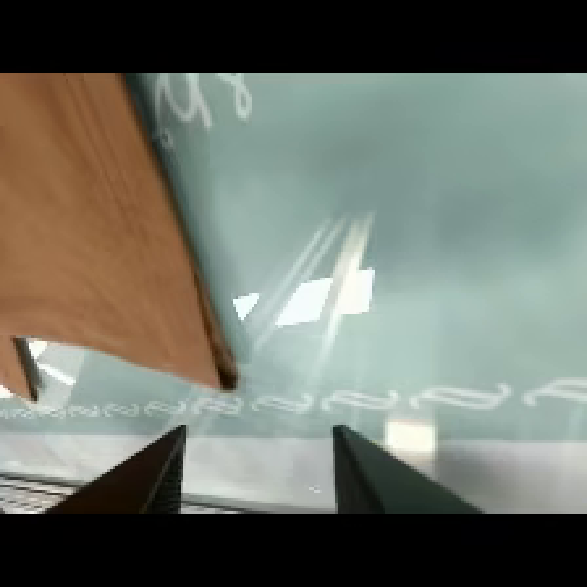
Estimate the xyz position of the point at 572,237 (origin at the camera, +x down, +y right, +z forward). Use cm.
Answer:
(-2.1, 7.5, 14.2)

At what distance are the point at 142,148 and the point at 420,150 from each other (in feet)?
0.26

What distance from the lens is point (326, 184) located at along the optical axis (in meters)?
0.16

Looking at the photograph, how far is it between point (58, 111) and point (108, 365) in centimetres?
14.5

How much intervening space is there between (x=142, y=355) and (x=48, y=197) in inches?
3.18

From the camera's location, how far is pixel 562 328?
161 millimetres

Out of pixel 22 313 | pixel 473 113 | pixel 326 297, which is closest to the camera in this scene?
pixel 473 113

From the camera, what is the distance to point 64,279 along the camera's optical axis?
0.24m

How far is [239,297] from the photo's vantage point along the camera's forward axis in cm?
21.2

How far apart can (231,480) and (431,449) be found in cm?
13.5

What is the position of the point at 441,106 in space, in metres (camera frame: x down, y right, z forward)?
(-0.049, 0.042, 0.134)

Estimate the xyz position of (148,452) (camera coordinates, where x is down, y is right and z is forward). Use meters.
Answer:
(0.035, -0.030, 0.168)

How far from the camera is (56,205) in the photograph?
0.21 meters

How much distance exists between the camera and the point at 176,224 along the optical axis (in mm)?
194

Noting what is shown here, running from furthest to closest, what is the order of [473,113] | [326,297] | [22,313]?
[22,313], [326,297], [473,113]

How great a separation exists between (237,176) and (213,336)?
0.08 m

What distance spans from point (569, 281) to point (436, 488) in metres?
0.06

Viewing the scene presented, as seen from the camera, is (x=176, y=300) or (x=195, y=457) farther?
(x=195, y=457)

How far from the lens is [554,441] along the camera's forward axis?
0.19 meters

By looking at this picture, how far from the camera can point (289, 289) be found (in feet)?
0.65

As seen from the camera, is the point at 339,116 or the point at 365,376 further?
the point at 365,376

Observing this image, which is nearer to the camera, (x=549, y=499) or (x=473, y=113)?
(x=473, y=113)

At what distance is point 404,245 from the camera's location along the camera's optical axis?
0.540 feet
